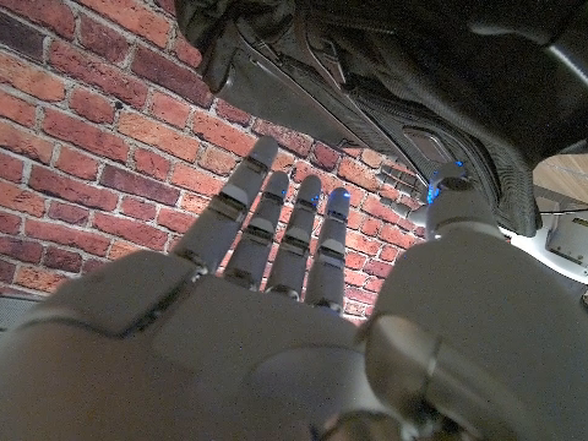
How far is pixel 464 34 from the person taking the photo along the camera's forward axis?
136 millimetres

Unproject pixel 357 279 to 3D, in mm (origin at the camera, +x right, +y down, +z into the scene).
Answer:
(261, 227, 1100)

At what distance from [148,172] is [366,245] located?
765 millimetres

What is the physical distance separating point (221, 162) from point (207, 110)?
12.7 cm

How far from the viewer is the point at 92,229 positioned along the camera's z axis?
0.789 metres

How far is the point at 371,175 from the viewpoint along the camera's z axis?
3.083 feet

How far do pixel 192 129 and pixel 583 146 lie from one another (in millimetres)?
756

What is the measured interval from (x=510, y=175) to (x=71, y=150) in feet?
2.902

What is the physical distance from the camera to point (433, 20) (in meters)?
0.130

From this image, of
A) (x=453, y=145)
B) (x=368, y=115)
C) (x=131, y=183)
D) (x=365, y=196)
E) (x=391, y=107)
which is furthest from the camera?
(x=365, y=196)

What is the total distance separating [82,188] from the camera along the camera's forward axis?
74.4 cm

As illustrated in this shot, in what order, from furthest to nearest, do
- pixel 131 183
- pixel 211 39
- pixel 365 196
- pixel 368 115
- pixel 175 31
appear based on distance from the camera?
pixel 365 196 > pixel 131 183 > pixel 175 31 > pixel 211 39 > pixel 368 115

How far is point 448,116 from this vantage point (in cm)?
14.4

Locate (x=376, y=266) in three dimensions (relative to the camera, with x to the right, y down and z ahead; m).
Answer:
(0.343, 0.176, 1.103)

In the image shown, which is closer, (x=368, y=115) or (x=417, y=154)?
(x=368, y=115)

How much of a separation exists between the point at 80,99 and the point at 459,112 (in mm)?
822

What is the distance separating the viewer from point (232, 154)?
0.792m

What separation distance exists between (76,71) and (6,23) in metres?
0.122

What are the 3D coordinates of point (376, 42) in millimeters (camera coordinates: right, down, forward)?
(40, -79, 132)

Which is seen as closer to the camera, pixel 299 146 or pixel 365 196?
pixel 299 146

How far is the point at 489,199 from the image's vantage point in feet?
0.802

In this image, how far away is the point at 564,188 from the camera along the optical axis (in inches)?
24.05

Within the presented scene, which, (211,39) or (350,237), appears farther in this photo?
(350,237)
